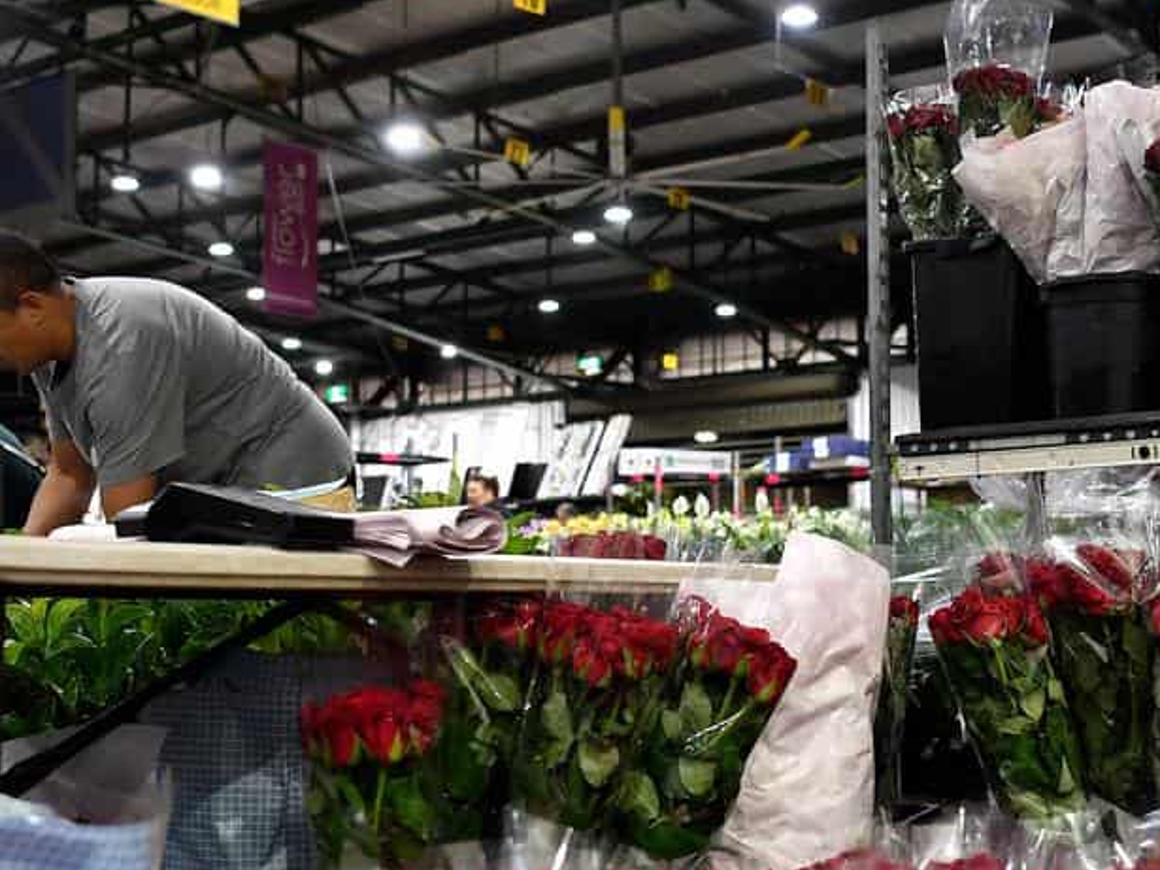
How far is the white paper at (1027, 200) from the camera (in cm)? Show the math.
Edges: (1043, 126), (1043, 284)
True size ≈ 26.3 cm
Size in pixels = 284 − 126 = 158 px
Focal length ≈ 1560 px
Depth = focal length × true size ÷ size in pixels = 1560 × 26.3 ÷ 158 = 259.7 cm
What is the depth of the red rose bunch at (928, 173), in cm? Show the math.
Edges: (908, 88), (944, 241)
True size ≈ 28.0 cm
Size in pixels = √((944 − 908)² + (241 − 88)²) = 157 px
Depth = focal length × true size ÷ size in pixels = 1560 × 28.0 ÷ 157 = 278.2 cm
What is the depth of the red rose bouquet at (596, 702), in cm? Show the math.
Edges: (621, 607), (563, 825)
True size ≈ 25.1 cm
Size in pixels = √((621 − 563)² + (825 − 607)²) = 226 px
Depth = focal length × true size ÷ size in pixels = 1560 × 25.1 ÷ 226 = 173.3 cm
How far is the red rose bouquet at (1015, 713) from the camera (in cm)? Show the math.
Edges: (976, 582), (1042, 816)
True size ≈ 33.2 cm
Size in pixels = √((1042 − 976)² + (816 − 582)²) = 243 px
Depth = focal length × true size ÷ size in pixels = 1560 × 33.2 ÷ 243 = 213.1 cm
